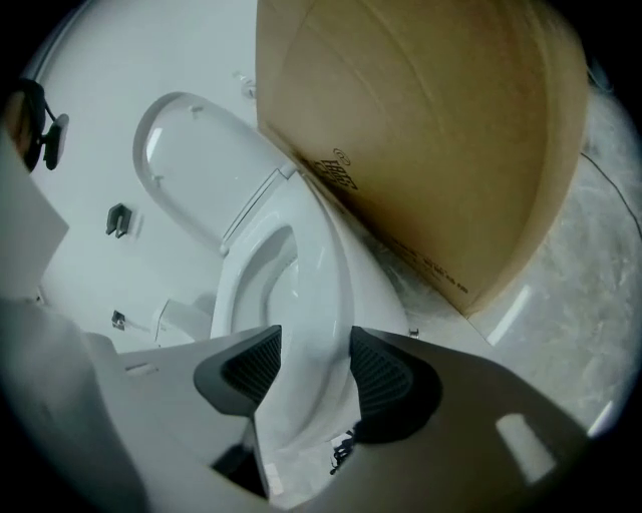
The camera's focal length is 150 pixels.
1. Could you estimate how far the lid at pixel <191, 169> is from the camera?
34.8 cm
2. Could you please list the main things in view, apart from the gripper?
toilet, cardboard box, wall, floor
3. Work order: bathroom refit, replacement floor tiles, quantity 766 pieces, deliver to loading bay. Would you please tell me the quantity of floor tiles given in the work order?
766 pieces
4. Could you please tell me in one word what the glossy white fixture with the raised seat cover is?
toilet
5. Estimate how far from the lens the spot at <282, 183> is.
38.4 cm
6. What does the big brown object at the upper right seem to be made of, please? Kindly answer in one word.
cardboard
